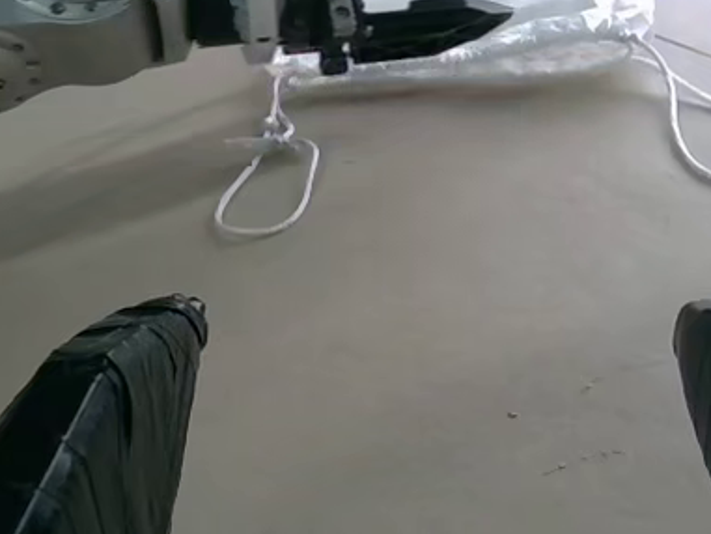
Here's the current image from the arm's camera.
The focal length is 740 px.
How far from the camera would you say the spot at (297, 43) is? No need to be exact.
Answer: ~31cm
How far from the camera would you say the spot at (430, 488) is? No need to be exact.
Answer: ~20cm
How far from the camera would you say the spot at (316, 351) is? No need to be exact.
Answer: ~25cm
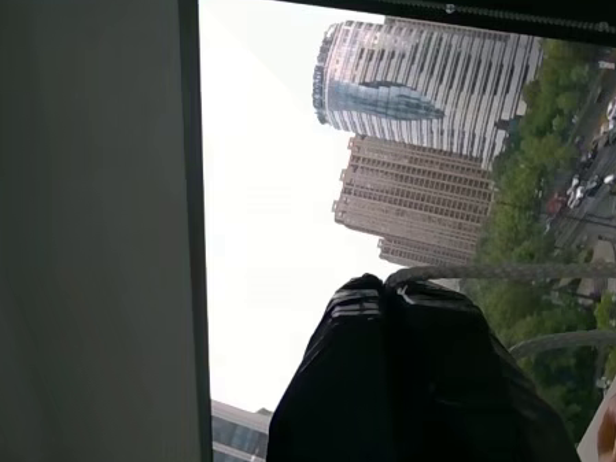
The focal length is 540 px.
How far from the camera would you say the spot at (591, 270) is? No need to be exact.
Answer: ~13cm
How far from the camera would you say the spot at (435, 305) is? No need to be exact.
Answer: ~8cm
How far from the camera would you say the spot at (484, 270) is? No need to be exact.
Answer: ~11cm
